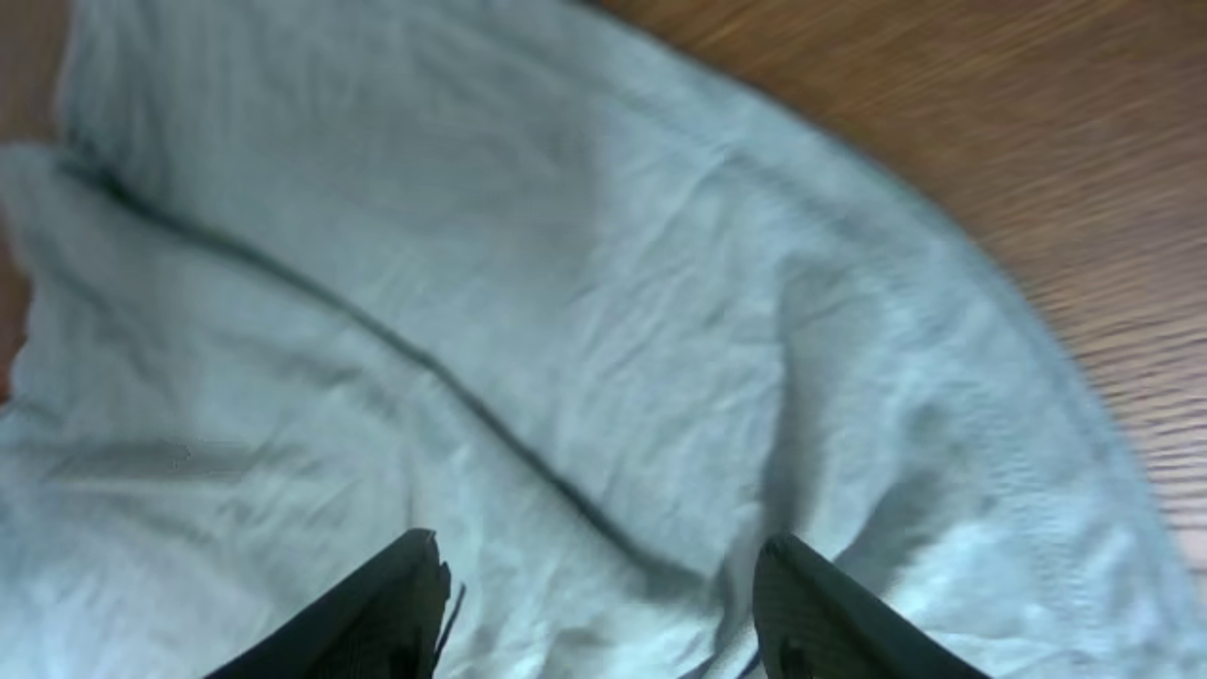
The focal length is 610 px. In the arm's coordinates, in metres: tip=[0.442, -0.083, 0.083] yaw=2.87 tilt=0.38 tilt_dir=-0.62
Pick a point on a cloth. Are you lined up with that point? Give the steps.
Cloth: pixel (479, 289)
Where the gripper would land: (709, 372)
Offset right in the image: about -0.074 m
Offset up in the image: about 0.018 m
Image right, in the arm's axes = (cos(yaw), sin(yaw)) = (cos(2.87), sin(2.87)) = (-0.963, 0.268)
Image up, in the arm's axes = (-sin(yaw), cos(yaw)) = (-0.268, -0.963)
Move = offset right * image right + offset up * image up = -0.074 * (-0.963, 0.268) + 0.018 * (-0.268, -0.963) = (0.066, -0.037) m
Goal = tip + move = (0.442, -0.083) + (0.066, -0.037) = (0.508, -0.120) m
Length of the move = sqrt(0.066^2 + (-0.037)^2) = 0.076 m
Lined up (within 0.02 m)? 0.076 >= 0.02, so no
